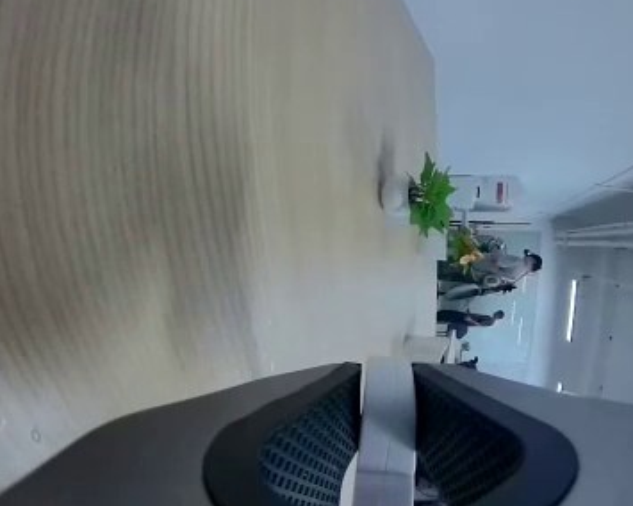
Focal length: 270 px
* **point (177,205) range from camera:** 139 mm
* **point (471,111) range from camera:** 1043 mm
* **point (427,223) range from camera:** 339 mm
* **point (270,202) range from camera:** 196 mm
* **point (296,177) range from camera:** 217 mm
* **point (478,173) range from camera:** 2124 mm
